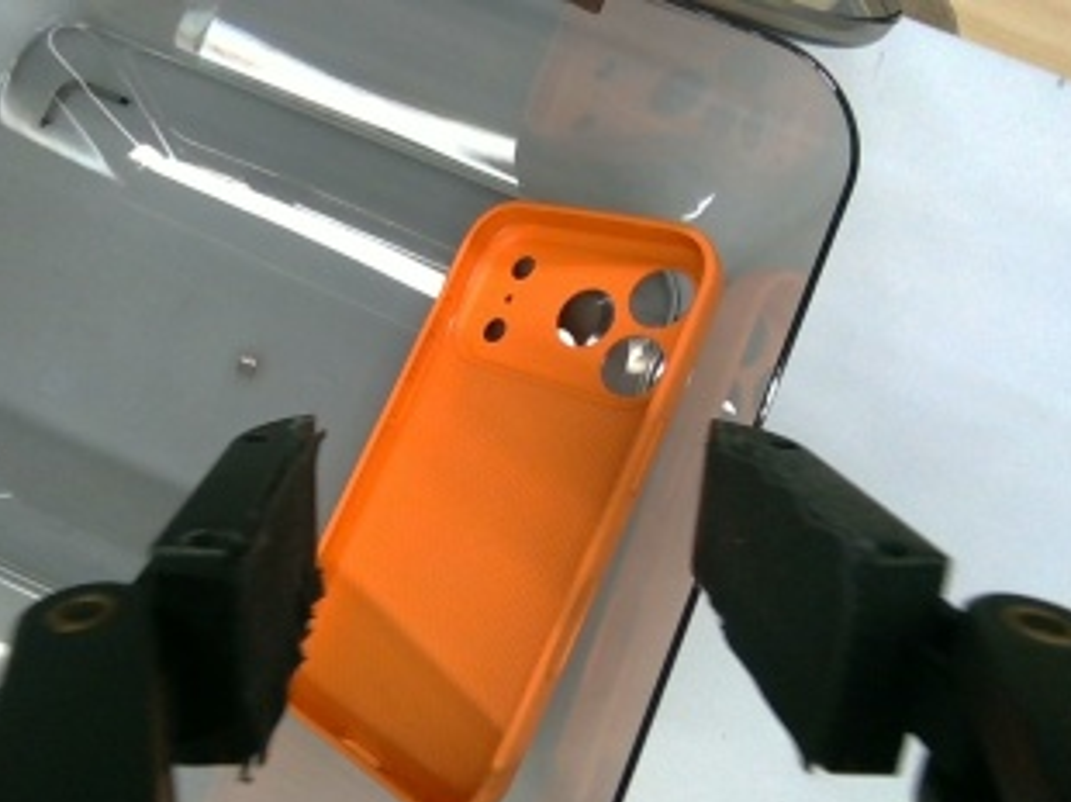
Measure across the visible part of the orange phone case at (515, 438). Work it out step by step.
Real size ≈ 15.4 cm
Opposite edges: (368, 770), (616, 215)
Size in pixels = √((616 − 368)² + (770 − 215)²) = 608 px
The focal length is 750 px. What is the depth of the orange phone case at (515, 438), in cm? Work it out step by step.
Depth = focal length × real size ÷ size in pixels = 750 × 15.4 ÷ 608 = 19.0 cm
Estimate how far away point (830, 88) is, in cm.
13.3
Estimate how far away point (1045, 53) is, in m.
0.242
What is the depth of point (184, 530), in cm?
7.5
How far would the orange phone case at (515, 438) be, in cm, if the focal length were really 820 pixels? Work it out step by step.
Depth = focal length × real size ÷ size in pixels = 820 × 15.4 ÷ 608 = 20.8 cm
